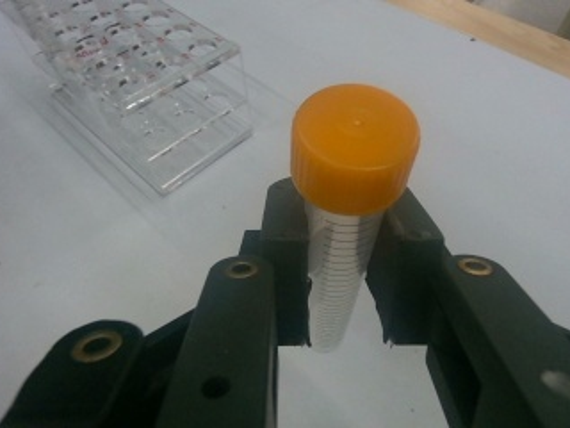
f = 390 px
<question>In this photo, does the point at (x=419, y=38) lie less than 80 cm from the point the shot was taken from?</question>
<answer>Yes</answer>
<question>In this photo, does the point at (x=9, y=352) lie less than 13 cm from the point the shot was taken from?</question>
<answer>No</answer>
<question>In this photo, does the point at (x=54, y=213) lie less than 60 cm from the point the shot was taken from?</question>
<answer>Yes</answer>
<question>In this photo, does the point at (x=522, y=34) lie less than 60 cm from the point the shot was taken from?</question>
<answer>Yes</answer>
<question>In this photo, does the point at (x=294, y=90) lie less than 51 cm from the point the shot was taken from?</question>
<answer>Yes</answer>
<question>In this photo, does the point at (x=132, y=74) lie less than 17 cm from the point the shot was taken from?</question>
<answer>No</answer>
